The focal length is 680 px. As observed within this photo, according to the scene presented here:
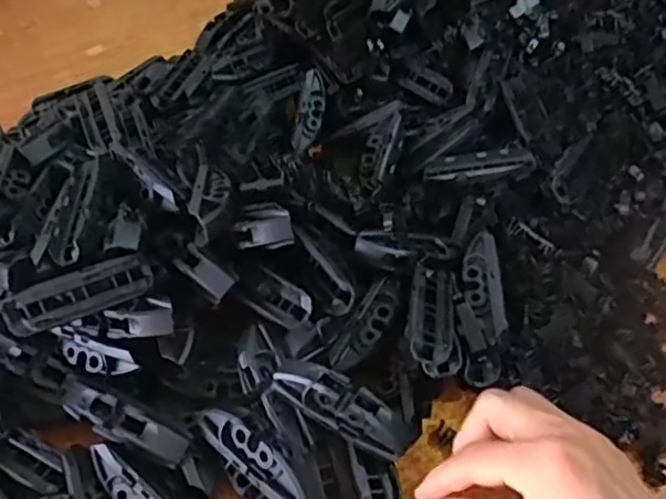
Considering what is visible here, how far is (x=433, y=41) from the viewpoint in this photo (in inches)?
21.33

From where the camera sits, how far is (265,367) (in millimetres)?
347

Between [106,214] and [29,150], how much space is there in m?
0.077

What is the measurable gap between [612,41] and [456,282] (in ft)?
0.811

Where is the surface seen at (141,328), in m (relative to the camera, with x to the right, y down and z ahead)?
(-0.097, 0.040, 0.343)

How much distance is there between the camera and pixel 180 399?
363 mm

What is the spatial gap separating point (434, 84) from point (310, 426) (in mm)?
310

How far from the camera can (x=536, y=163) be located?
442mm

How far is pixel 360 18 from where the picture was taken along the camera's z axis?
1.802 feet

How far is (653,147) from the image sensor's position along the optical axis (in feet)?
1.509

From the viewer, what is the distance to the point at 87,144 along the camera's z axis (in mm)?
428

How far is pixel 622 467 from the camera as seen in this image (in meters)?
0.278

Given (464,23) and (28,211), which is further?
(464,23)

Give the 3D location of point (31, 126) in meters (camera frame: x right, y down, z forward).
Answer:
(-0.207, -0.085, 0.464)

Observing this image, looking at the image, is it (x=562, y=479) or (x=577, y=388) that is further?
(x=577, y=388)

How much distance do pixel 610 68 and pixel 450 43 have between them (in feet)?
0.400

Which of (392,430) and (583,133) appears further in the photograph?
(583,133)

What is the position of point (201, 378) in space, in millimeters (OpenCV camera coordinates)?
(-72, 70, 369)

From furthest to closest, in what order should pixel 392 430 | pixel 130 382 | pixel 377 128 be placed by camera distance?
pixel 377 128 → pixel 130 382 → pixel 392 430

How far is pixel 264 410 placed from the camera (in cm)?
33.8

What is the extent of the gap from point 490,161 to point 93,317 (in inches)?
10.48

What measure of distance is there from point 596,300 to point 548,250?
40mm

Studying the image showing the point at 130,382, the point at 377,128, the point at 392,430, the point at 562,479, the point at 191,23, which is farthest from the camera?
the point at 191,23
